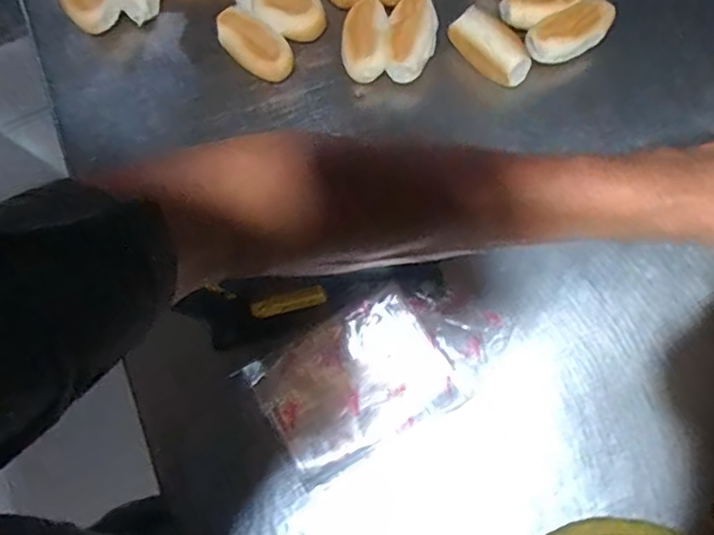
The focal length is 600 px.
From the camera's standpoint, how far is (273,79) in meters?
0.60

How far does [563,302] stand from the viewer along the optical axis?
0.54 m

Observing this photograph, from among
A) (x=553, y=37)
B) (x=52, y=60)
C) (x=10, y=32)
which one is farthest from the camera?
(x=10, y=32)

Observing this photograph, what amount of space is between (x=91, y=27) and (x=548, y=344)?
0.55 m

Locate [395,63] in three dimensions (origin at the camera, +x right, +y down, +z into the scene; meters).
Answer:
(0.037, -0.192, 0.566)

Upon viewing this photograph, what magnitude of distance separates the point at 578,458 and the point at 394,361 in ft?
0.58

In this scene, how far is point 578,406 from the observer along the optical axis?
1.696 feet

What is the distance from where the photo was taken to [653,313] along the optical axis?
527 mm

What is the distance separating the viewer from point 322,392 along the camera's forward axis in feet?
1.69

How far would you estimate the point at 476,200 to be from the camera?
284 millimetres

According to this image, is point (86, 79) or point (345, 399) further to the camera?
point (86, 79)

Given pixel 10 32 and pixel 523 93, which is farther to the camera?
pixel 10 32

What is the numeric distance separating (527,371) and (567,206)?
0.923 feet

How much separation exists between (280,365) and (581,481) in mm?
274

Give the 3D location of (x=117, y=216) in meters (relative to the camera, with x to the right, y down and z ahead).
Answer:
(-0.096, -0.020, 0.243)

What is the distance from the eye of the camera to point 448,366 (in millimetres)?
527

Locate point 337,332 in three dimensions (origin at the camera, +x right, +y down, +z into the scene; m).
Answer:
(-0.016, 0.056, 0.519)

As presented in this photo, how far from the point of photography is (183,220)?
10.39 inches

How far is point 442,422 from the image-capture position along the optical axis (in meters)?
0.52

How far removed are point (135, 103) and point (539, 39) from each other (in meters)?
0.41

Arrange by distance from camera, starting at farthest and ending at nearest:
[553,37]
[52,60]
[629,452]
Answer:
[52,60] → [553,37] → [629,452]

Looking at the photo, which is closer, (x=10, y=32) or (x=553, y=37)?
(x=553, y=37)

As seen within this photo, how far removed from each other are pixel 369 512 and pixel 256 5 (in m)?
0.48
